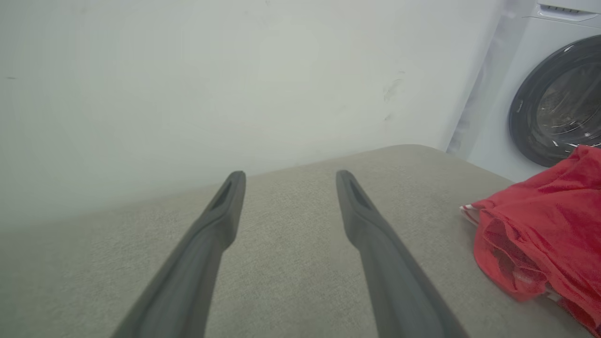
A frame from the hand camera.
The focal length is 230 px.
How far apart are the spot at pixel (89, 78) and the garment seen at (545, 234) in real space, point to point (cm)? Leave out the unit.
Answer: 65.5
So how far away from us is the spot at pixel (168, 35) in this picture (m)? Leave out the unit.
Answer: 0.387
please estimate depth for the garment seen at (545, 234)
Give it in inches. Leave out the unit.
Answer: 9.4
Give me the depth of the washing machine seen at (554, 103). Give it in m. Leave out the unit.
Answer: 0.749
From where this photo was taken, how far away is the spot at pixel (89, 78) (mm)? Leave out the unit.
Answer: 357
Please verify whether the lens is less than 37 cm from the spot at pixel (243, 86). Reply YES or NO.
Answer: NO.
